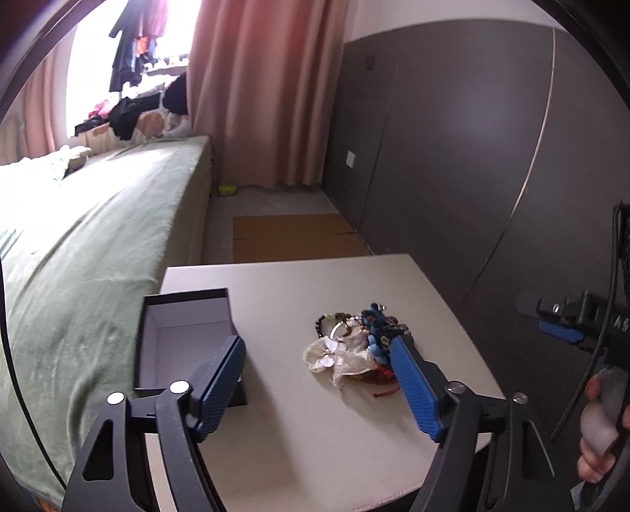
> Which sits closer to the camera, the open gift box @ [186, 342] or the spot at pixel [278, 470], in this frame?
the spot at pixel [278, 470]
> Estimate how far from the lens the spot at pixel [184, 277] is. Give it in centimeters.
roughly 32.2 cm
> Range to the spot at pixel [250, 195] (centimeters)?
roughly 153.5 cm
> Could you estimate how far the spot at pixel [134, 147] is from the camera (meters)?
roughly 0.991 m
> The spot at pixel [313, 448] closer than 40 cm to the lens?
yes
